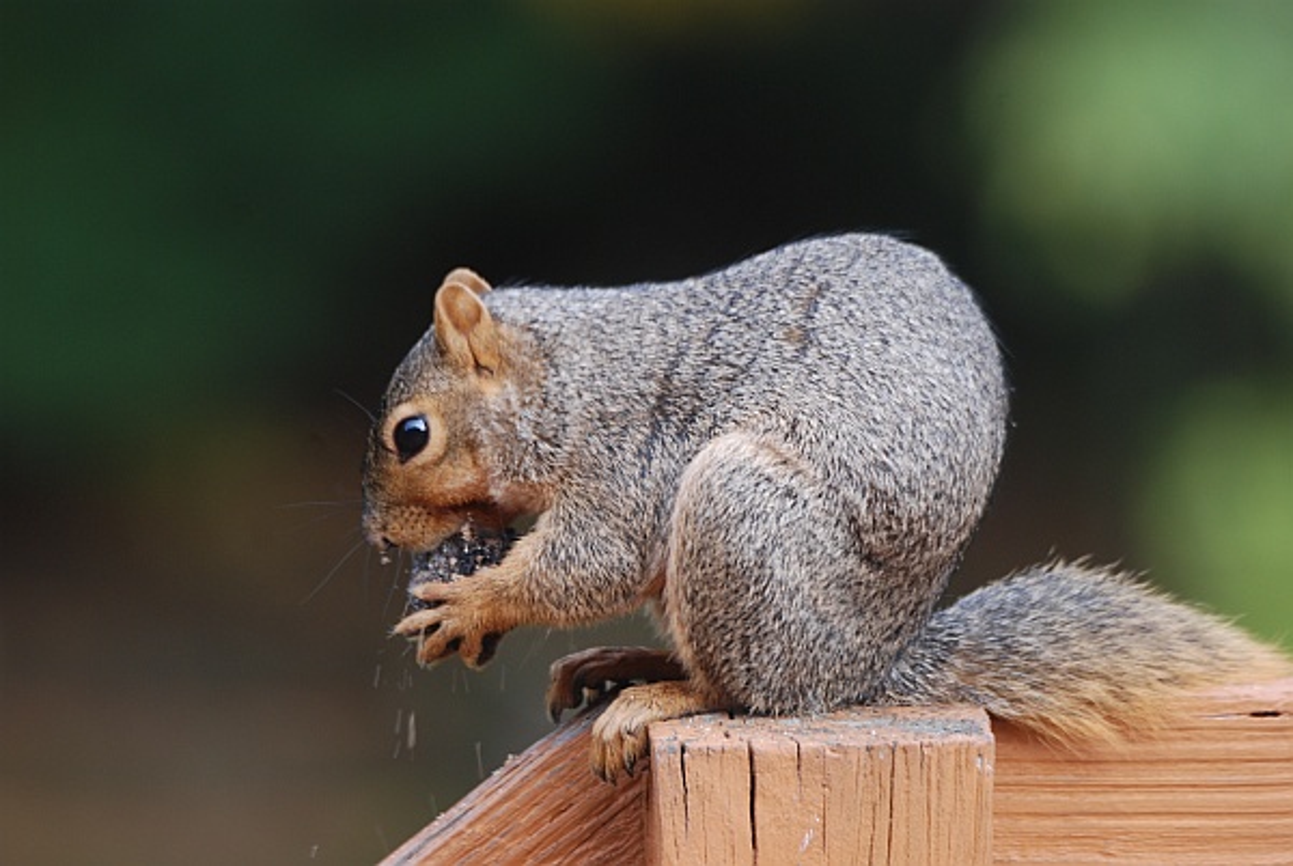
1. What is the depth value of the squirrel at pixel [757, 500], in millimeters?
748 mm.
